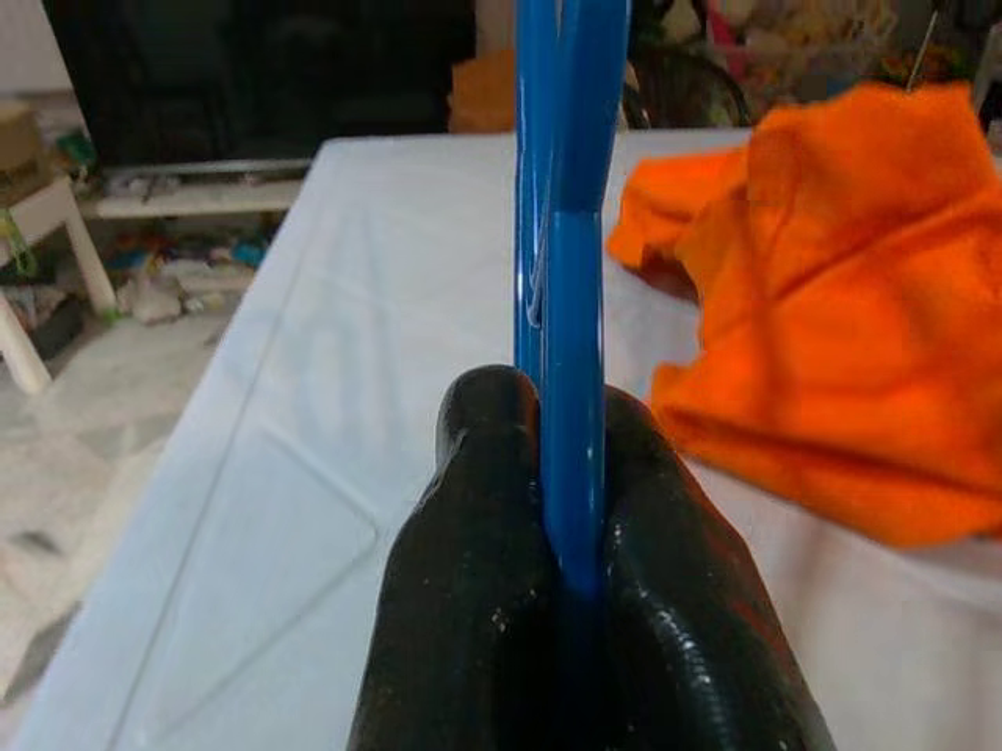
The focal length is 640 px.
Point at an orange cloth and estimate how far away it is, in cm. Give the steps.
Position in the image: (836, 241)
Edges: (805, 108), (805, 506)
Apparent size = 506 - 108 = 398 px
True size ≈ 14.9 cm
Depth = focal length × true size / apparent size = 640 × 14.9 / 398 = 24.0 cm
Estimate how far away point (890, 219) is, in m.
0.232
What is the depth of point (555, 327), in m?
0.067
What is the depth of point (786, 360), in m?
0.234
